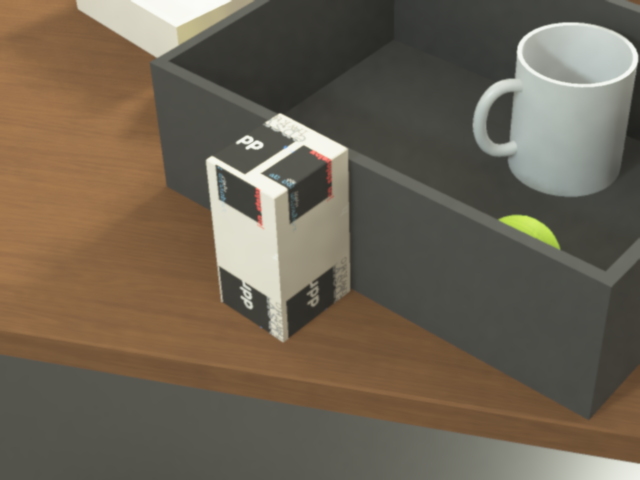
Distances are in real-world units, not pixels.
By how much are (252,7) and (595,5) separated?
10.90 inches

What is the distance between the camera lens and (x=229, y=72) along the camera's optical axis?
1016 mm

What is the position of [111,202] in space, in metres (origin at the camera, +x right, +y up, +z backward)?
(-0.169, 0.030, -1.016)

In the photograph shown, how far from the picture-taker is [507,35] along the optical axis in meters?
1.090

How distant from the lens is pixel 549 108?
0.954m

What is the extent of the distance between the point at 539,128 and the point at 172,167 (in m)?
0.293

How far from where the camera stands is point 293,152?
840mm

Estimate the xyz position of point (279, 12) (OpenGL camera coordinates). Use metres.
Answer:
(-0.033, 0.188, -1.034)

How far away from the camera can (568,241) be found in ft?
3.148

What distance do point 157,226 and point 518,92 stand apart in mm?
302

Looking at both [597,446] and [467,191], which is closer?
[597,446]

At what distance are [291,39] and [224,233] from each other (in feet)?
0.845

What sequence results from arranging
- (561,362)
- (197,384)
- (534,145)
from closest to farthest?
(561,362) → (197,384) → (534,145)

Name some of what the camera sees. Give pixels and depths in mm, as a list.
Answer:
- box [281, 225]: 823 mm

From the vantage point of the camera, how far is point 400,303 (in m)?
0.899

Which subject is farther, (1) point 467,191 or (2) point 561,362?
(1) point 467,191

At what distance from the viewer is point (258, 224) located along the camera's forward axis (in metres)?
0.833

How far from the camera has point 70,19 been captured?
123.8 cm
